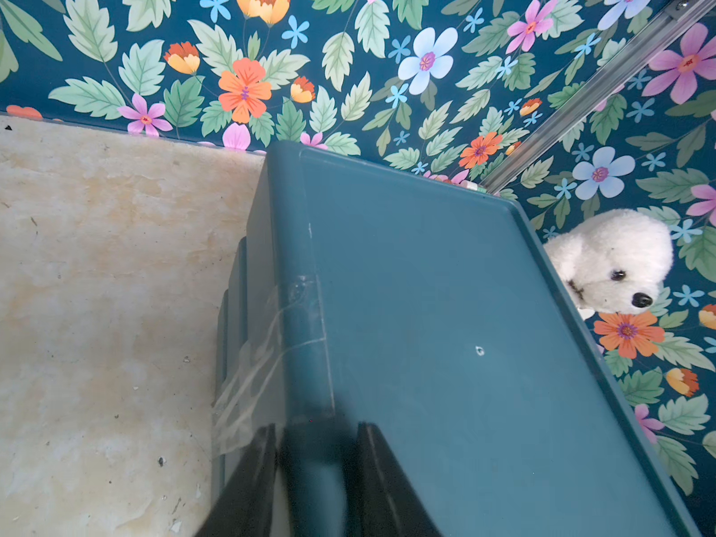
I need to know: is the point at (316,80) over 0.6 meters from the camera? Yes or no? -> No
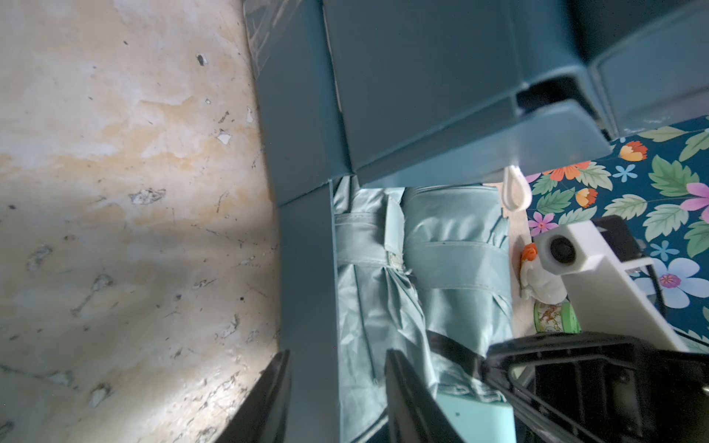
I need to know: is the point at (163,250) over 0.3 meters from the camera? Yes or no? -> No
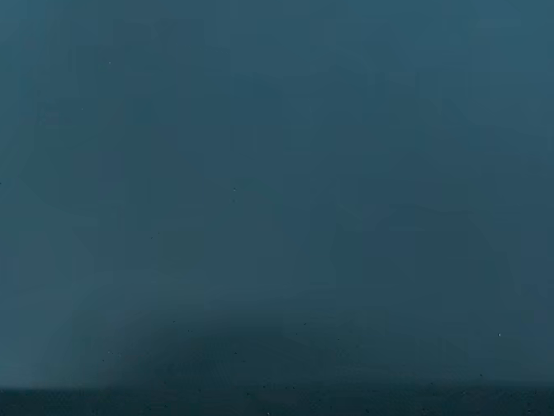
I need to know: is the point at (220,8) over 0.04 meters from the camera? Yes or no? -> Yes
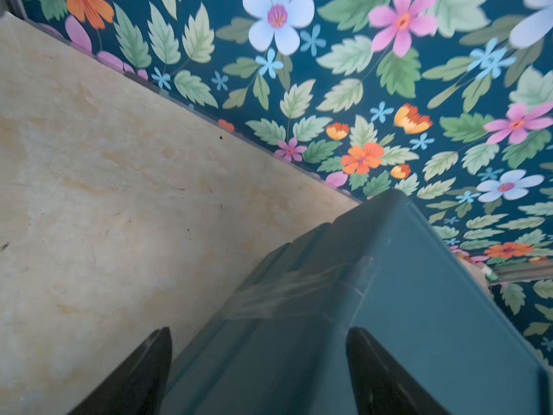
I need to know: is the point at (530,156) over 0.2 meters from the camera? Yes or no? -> Yes
